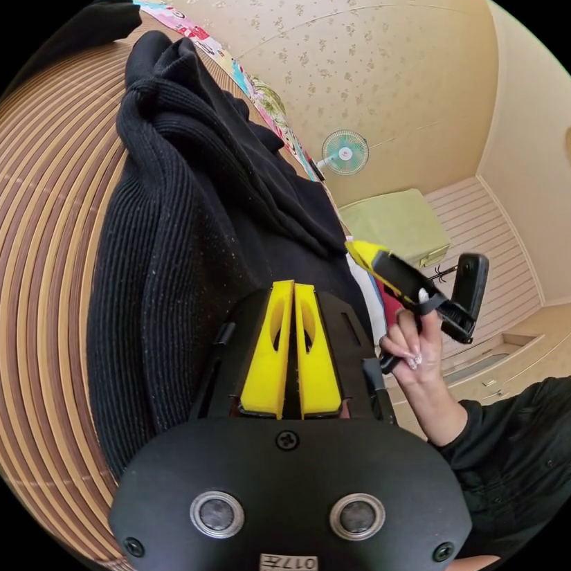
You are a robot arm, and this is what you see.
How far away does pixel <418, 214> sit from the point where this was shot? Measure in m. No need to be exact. Looks like 2.44m.
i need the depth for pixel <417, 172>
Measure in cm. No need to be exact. 224cm or so.
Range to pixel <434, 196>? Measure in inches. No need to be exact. 108in.
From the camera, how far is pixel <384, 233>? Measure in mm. 2646mm.
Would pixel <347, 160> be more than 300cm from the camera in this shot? No
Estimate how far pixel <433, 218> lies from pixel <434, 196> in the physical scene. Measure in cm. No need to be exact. approx 88cm
